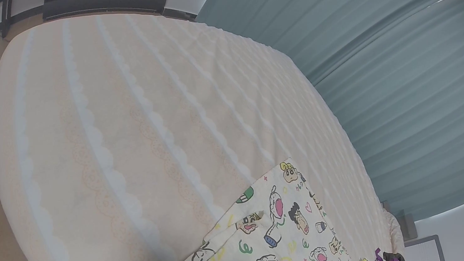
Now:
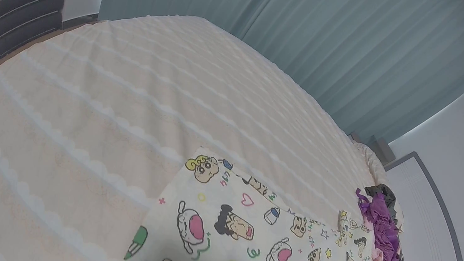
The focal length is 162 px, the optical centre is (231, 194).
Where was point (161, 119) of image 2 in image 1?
[263, 128]
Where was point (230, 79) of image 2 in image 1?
[306, 119]
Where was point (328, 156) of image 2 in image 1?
[361, 211]
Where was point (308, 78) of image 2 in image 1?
[359, 139]
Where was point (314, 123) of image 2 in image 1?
[357, 180]
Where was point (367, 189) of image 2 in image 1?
[384, 254]
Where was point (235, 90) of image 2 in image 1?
[308, 129]
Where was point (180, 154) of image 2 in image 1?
[273, 158]
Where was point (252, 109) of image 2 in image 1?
[318, 149]
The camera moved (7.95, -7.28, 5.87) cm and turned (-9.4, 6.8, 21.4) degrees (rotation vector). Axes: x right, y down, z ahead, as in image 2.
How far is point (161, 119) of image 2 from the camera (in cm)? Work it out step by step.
Same point in image 1: (263, 128)
Lens distortion: too large to triangulate
Estimated depth: about 23.2 cm
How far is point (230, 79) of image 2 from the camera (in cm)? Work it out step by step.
Same point in image 1: (306, 119)
Lens distortion: too large to triangulate
Estimated depth: about 41.5 cm
